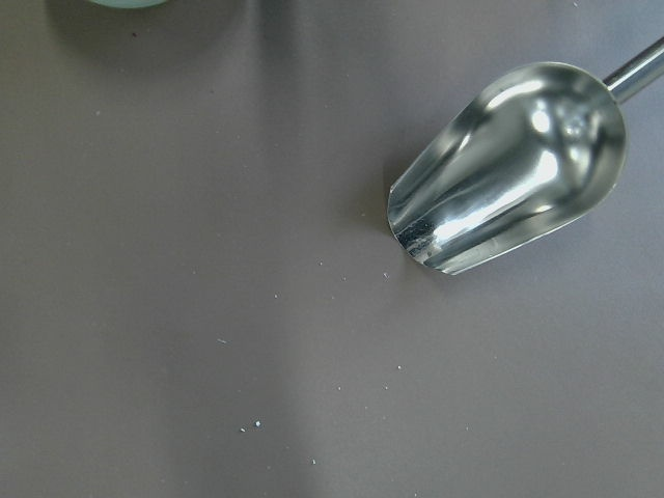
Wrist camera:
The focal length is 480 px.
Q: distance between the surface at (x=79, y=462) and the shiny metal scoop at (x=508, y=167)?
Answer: About 34.1 cm, straight-line.
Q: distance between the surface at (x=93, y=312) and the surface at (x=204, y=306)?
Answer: About 7.5 cm, straight-line.
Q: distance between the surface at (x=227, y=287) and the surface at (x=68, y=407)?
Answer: About 13.3 cm, straight-line.
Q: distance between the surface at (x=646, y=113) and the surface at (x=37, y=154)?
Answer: About 41.3 cm, straight-line.
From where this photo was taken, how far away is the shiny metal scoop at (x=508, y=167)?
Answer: I'd say 29.8 cm.
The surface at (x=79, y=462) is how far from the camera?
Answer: Estimated at 32.2 cm.
